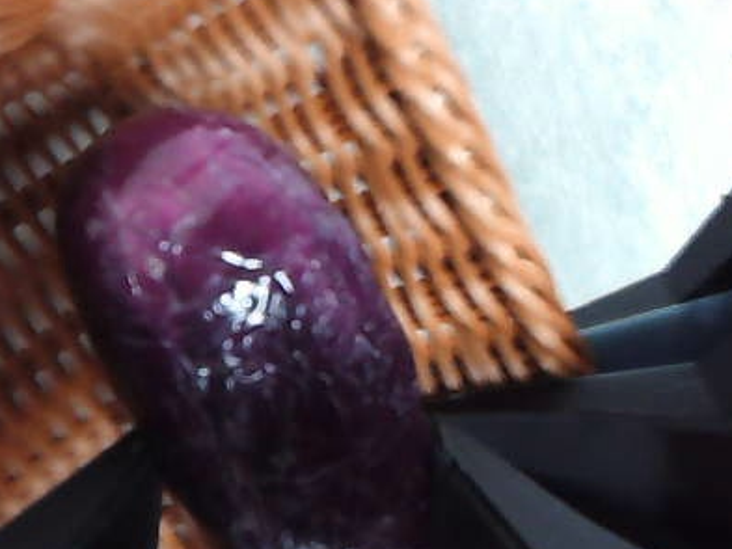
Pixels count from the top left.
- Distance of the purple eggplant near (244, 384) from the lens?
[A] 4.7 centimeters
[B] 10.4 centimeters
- B
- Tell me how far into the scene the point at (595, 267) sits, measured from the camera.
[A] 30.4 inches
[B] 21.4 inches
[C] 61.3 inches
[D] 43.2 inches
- B
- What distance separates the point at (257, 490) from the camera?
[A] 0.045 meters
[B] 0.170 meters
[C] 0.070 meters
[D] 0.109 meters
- D
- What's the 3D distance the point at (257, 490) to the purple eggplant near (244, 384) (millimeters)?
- 15 millimeters
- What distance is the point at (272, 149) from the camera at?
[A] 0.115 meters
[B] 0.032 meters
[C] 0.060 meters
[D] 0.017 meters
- A
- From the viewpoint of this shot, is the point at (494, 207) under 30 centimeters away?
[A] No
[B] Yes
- B
